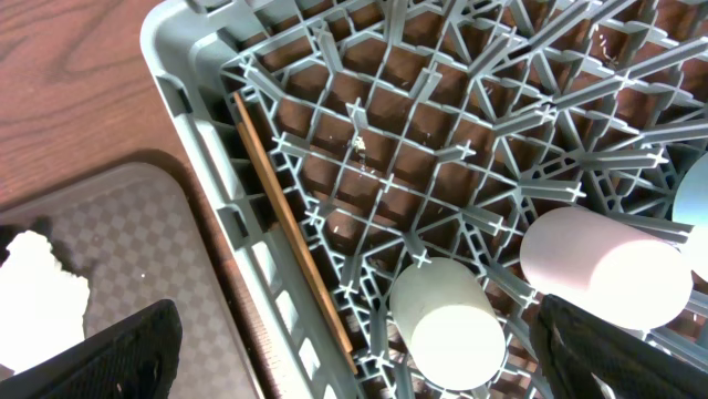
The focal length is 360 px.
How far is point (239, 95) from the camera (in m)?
0.312
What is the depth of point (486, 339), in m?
0.219
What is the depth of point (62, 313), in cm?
33.9
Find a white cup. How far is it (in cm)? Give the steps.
Location: (440, 308)
Endpoints: (406, 345), (489, 304)
Size in the image = sqrt((489 - 406)^2 + (345 - 304)^2) = 93 px
True size ≈ 6.0 cm
Distance = focal length * true size / size in the image = 360 * 6.0 / 93 = 23.2 cm
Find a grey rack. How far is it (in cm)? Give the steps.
Location: (593, 156)
Endpoints: (208, 198), (672, 198)
Size in the image = 672 - 208 = 464 px
True size ≈ 35.3 cm
Distance = focal length * true size / size in the image = 360 * 35.3 / 464 = 27.4 cm
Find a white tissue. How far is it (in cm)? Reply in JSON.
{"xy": [42, 292], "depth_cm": 33.4}
